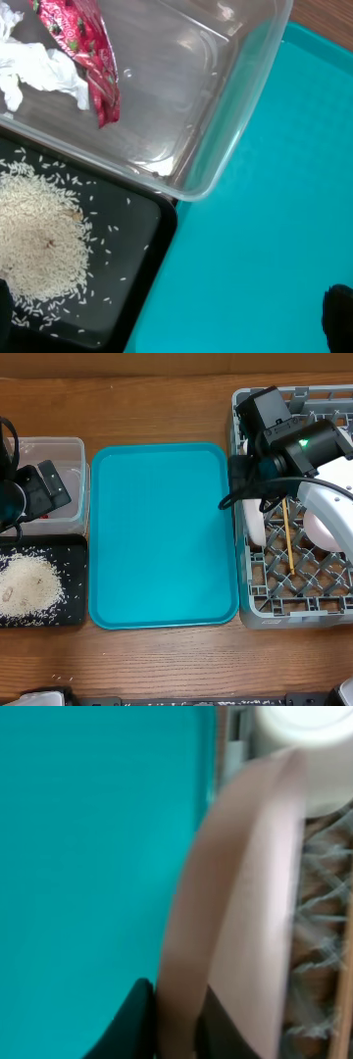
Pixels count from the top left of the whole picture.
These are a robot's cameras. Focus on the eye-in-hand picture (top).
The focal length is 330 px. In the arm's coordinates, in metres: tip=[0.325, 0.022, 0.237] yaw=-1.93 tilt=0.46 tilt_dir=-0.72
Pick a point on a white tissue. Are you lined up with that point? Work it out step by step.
White tissue: at (8, 50)
Spot straight below the gripper: (128, 207)
Offset right in the image ≈ -0.102 m
Offset up in the image ≈ 0.136 m
Image right, in the arm's axes = (cos(yaw), sin(yaw)) = (cos(-1.93), sin(-1.93)) = (-0.352, -0.936)
Image up, in the arm's axes = (-sin(yaw), cos(yaw)) = (0.936, -0.352)
Move = offset right * image right + offset up * image up = -0.102 * (-0.352, -0.936) + 0.136 * (0.936, -0.352) = (0.163, 0.048) m
New position = tip + move = (0.325, 0.022) + (0.163, 0.048) = (0.488, 0.070) m
Length of the move = sqrt(0.163^2 + 0.048^2) = 0.170 m
Lined up (within 0.02 m)? 0.170 >= 0.02, so no
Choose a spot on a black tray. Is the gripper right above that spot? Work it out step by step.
Black tray: at (148, 252)
Spot straight below the gripper: (128, 207)
Offset right in the image ≈ 0.020 m
Offset up in the image ≈ -0.046 m
Image right, in the arm's axes = (cos(yaw), sin(yaw)) = (cos(-1.93), sin(-1.93)) = (-0.352, -0.936)
Image up, in the arm's axes = (-sin(yaw), cos(yaw)) = (0.936, -0.352)
Move = offset right * image right + offset up * image up = 0.020 * (-0.352, -0.936) + (-0.046) * (0.936, -0.352) = (-0.050, -0.003) m
New position = tip + move = (0.325, 0.022) + (-0.050, -0.003) = (0.275, 0.019) m
Length of the move = sqrt((-0.050)^2 + (-0.003)^2) = 0.050 m
Lined up (within 0.02 m)? 0.050 >= 0.02, so no
